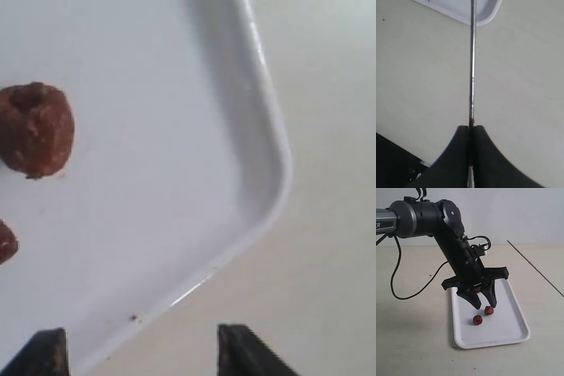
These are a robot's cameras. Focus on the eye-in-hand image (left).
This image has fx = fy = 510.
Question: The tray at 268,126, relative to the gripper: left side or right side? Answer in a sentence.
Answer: Relative to the gripper, the tray at 268,126 is on the right.

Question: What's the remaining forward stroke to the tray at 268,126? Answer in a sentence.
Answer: Ignoring sideways offset, the tray at 268,126 is ahead of the fingertips along the approach axis by 4.7 in.

